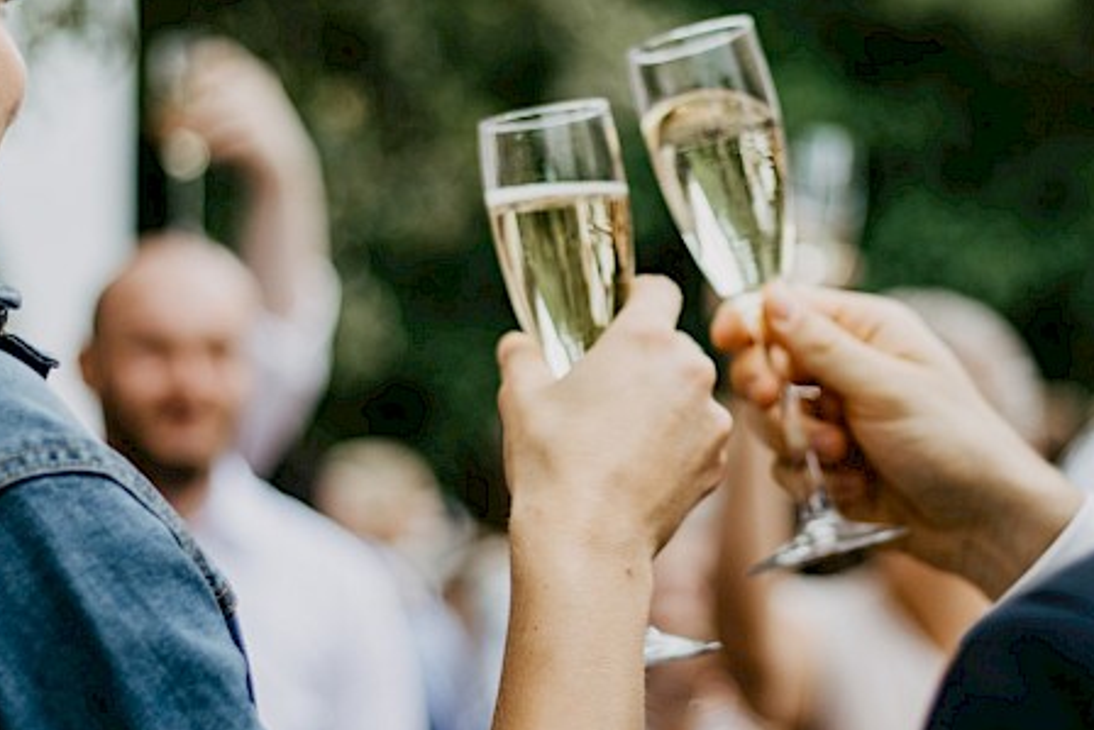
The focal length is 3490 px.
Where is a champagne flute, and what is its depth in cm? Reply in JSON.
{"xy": [565, 245], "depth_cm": 152.1}
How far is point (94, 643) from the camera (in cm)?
110.7
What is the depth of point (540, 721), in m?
1.26
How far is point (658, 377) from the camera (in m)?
1.38
